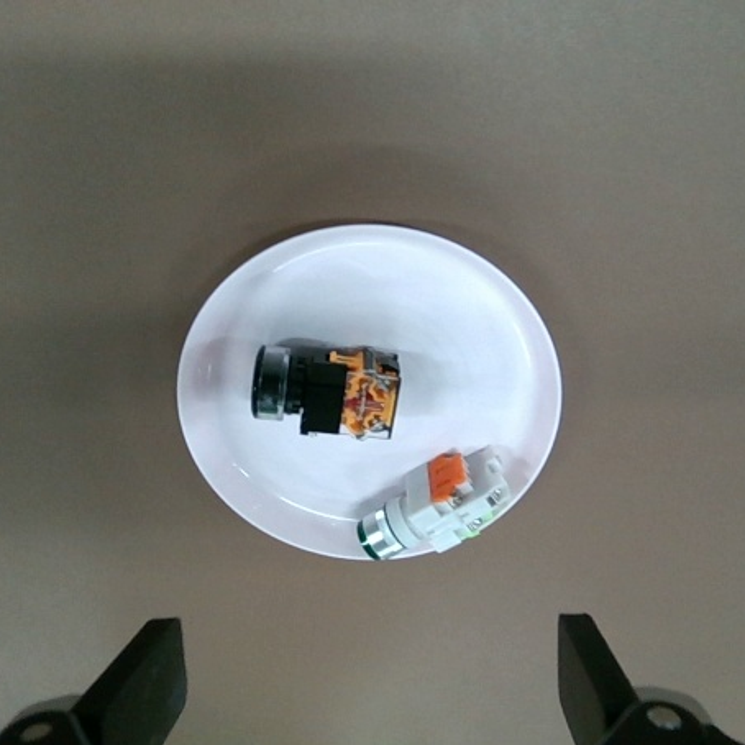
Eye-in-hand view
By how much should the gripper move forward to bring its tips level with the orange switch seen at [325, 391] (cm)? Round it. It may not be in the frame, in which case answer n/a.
About 13 cm.

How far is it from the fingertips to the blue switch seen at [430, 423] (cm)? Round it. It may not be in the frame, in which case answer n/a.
n/a

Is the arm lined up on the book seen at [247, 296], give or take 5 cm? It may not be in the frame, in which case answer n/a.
n/a

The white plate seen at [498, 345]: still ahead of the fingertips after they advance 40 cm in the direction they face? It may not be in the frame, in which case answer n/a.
No.

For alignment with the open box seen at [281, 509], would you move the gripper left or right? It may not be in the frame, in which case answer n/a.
n/a

